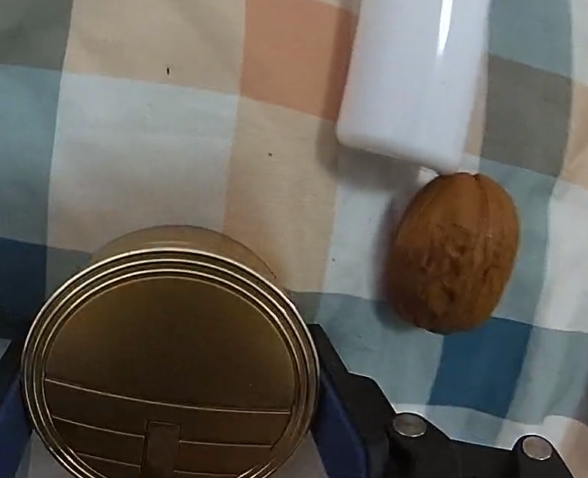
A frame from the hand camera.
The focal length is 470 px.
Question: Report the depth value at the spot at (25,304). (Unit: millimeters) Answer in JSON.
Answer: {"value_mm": 100}

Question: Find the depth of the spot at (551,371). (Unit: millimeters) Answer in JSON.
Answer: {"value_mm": 147}

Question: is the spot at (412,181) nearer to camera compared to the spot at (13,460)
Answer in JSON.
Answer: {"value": false}

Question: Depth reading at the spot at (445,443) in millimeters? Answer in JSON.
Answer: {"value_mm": 81}

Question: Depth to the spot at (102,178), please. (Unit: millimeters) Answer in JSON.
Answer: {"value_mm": 98}

